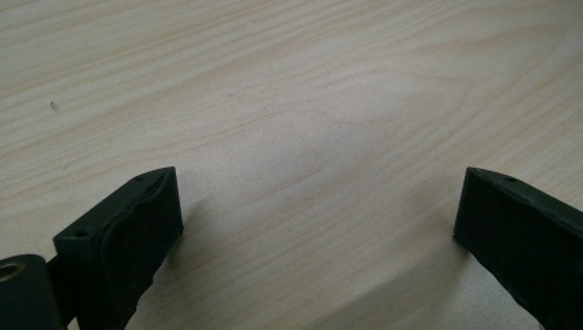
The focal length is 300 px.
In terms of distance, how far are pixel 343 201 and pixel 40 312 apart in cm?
8.1

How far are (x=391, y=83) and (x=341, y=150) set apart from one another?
0.04 meters

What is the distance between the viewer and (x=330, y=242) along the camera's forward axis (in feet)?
0.32

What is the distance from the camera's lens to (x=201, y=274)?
0.307 feet

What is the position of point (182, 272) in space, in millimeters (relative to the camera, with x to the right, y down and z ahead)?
(-34, 34, 94)

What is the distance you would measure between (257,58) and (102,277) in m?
0.10

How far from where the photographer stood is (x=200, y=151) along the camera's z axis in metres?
0.11

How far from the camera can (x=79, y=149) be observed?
0.11 meters

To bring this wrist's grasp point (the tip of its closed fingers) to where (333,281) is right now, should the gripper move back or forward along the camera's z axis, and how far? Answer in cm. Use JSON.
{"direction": "back", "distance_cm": 2.1}

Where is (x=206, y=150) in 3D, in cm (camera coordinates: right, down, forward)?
(-3.1, -0.5, 11.1)

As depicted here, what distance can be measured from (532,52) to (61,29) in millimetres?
210

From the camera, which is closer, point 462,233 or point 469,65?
point 462,233

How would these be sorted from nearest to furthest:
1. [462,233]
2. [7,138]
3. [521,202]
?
[521,202] → [462,233] → [7,138]

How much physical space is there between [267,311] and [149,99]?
0.300 feet

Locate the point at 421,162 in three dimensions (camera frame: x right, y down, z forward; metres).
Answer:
(0.047, -0.001, 0.108)

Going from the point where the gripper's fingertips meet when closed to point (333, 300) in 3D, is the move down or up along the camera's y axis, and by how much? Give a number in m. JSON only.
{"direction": "down", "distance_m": 0.034}

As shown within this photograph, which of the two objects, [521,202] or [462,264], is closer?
[521,202]

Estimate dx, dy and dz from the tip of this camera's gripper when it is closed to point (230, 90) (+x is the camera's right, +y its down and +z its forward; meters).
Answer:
(-0.034, -0.038, 0.007)

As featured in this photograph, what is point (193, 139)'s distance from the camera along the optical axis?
0.11 meters

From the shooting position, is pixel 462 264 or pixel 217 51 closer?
pixel 462 264

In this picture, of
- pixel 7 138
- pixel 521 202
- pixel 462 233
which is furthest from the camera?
pixel 7 138

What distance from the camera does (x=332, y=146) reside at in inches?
4.36

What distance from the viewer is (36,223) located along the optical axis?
100mm

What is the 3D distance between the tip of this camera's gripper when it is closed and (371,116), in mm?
34

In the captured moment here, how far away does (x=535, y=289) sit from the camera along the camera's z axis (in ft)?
0.21

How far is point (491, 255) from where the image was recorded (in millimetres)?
76

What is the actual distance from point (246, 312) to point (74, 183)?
0.08 m
